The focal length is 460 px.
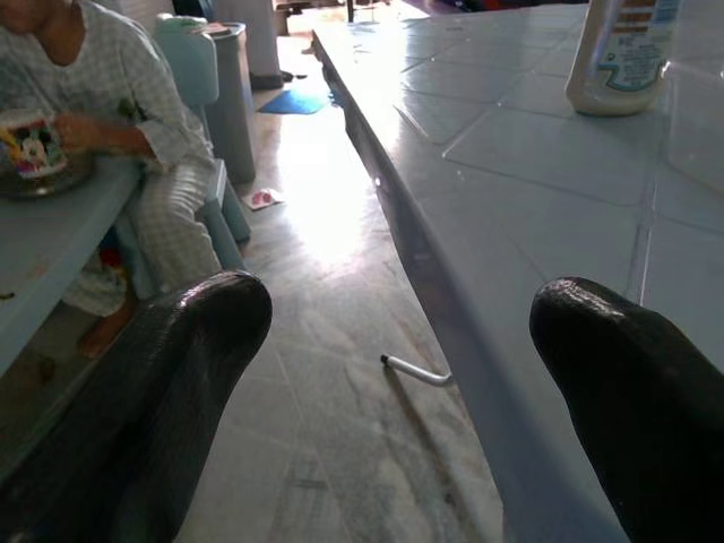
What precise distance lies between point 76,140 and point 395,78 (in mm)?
629

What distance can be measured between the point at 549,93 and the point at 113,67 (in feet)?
2.745

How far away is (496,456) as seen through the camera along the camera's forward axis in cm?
14.3

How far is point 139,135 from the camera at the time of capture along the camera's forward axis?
903 millimetres

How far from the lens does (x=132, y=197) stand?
37.74 inches

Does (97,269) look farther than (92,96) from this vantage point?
Yes

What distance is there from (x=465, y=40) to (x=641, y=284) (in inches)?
19.21

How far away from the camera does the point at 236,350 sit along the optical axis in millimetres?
92

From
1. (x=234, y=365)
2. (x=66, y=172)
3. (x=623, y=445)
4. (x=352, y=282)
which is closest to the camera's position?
(x=623, y=445)

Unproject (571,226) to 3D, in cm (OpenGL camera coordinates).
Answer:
(9.1, 2.0, -20.1)

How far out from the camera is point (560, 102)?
34.3cm

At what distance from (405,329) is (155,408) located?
1087 mm

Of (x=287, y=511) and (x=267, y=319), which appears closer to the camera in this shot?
(x=267, y=319)

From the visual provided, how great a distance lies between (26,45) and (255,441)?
2.812ft

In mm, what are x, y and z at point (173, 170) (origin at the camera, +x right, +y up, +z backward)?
(-411, 218, -988)

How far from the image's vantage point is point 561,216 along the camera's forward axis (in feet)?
0.683

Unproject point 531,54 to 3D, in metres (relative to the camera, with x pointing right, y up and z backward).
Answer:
(0.175, 0.227, -0.481)

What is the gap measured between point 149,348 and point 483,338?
0.111m

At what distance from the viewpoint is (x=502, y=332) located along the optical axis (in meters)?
0.149

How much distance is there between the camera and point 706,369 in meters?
0.065

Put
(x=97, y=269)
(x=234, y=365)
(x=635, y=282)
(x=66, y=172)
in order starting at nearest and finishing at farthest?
1. (x=234, y=365)
2. (x=635, y=282)
3. (x=66, y=172)
4. (x=97, y=269)

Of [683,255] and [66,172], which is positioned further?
[66,172]

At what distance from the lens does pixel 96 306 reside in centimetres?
104.8
